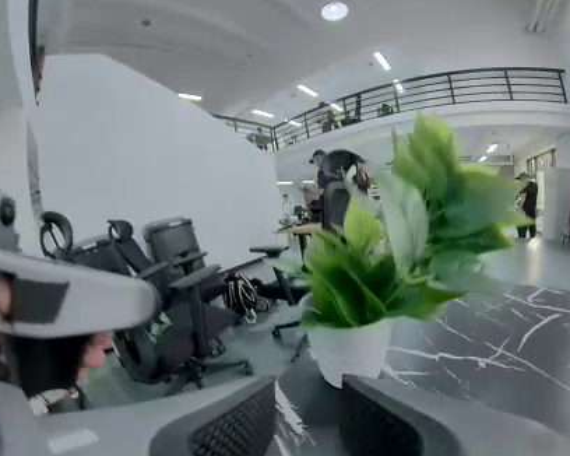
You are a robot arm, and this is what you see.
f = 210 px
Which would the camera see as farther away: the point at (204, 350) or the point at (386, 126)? Of the point at (204, 350) and the point at (386, 126), the one with the larger depth is the point at (386, 126).
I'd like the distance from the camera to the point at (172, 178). Along the camera's viewing axis, the point at (172, 178) is 2.77 m out.
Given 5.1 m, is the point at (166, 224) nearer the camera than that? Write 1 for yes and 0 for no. 1
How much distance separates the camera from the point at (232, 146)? The estimated depth of the point at (232, 146) from the camera is 3.68 m.
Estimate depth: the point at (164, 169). The distance from the camera to the point at (164, 169) comes out to 2.68 m.
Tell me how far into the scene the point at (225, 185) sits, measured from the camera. Seen from the camera, the point at (225, 185) lies at a depth of 3.48 m.
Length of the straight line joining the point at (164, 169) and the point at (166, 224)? The Euclidean distance from the point at (164, 169) to the point at (166, 224) measures 0.88 m.
